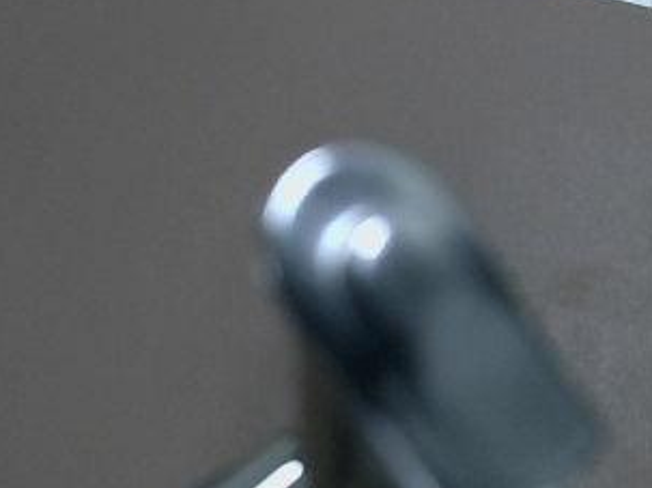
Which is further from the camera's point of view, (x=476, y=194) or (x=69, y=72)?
(x=69, y=72)

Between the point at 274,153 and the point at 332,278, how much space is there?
0.749 feet

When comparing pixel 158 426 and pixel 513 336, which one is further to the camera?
pixel 158 426

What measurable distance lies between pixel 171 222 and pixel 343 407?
21.6 centimetres

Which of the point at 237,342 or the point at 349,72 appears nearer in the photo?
the point at 237,342

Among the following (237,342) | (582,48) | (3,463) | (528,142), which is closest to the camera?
(3,463)

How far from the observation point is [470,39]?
0.415 metres

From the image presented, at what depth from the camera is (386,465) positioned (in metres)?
0.147

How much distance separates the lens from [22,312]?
1.076ft

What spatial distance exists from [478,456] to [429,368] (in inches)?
0.64

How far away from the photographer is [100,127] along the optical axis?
379 millimetres

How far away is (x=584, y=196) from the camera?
1.210 feet

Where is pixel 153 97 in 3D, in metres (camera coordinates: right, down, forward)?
(-0.067, -0.057, 0.390)

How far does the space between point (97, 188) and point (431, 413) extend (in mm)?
240

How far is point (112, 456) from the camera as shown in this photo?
298mm

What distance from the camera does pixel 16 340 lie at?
0.321 metres

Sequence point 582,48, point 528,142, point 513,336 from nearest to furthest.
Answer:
point 513,336 < point 528,142 < point 582,48

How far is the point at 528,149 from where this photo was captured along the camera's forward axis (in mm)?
382

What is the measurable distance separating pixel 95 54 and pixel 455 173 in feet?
0.494

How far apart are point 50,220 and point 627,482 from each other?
8.34 inches

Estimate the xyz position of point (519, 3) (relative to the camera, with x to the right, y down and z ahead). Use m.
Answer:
(0.079, -0.098, 0.429)

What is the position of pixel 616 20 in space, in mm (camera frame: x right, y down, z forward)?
(117, -90, 425)

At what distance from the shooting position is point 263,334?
0.328 metres
